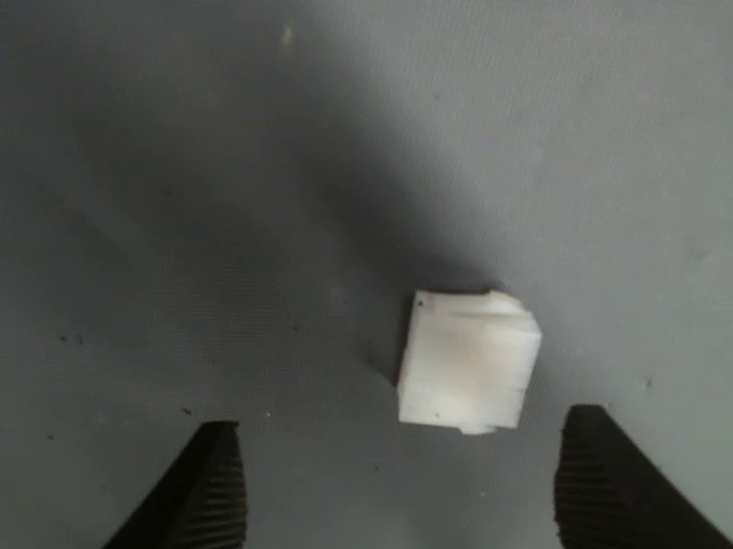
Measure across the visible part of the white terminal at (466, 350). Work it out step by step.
Actual size ≈ 2.8 cm
Opposite edges: (449, 427), (479, 294)
Size in pixels = √((479 − 449)² + (427 − 294)²) = 136 px
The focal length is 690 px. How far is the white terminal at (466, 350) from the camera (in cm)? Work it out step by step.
Depth = focal length × actual size ÷ size in pixels = 690 × 2.8 ÷ 136 = 14.2 cm
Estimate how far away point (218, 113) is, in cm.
12.7
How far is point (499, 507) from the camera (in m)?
0.17
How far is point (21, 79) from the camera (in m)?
0.12
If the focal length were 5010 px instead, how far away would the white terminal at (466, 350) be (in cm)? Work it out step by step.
Depth = focal length × actual size ÷ size in pixels = 5010 × 2.8 ÷ 136 = 103.1 cm
